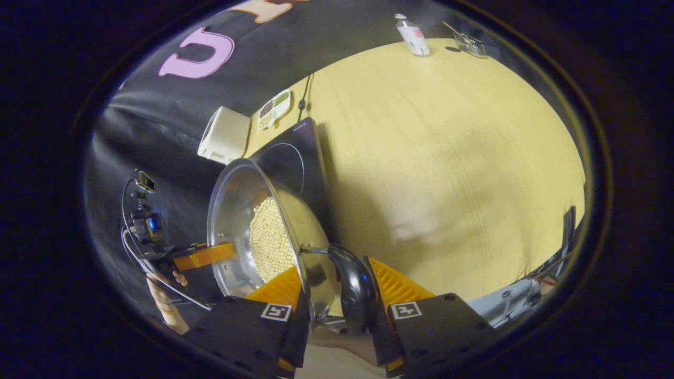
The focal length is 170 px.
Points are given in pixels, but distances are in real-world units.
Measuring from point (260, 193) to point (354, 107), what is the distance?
0.288 meters

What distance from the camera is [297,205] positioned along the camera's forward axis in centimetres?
13.6

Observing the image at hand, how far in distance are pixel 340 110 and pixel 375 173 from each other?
8.09 inches

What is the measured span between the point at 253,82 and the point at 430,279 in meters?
0.790

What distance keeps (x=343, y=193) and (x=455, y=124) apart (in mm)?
255

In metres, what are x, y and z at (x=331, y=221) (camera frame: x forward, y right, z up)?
(0.244, -0.007, -0.047)

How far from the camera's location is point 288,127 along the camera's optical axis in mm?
437

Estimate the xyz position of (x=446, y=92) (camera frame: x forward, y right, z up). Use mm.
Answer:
(228, 226, 237)

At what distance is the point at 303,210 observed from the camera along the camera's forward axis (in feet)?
0.457

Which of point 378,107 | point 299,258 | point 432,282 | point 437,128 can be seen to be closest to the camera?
point 299,258

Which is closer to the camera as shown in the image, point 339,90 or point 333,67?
point 339,90

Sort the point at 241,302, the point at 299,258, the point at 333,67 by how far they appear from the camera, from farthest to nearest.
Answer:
the point at 333,67, the point at 299,258, the point at 241,302

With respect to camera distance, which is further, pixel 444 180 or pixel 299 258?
pixel 444 180

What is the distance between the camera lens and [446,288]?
0.175m

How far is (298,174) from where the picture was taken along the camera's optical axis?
0.297 meters

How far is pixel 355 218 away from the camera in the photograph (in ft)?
0.930

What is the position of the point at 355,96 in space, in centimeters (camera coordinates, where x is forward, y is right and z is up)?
(34.3, 4.5, 27.0)

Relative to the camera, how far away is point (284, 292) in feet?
0.281

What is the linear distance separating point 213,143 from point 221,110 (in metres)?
0.185

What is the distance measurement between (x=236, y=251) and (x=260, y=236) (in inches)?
3.24

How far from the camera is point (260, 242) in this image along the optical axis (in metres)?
0.252

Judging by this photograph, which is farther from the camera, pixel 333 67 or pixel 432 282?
pixel 333 67

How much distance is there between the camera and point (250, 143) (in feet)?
1.759
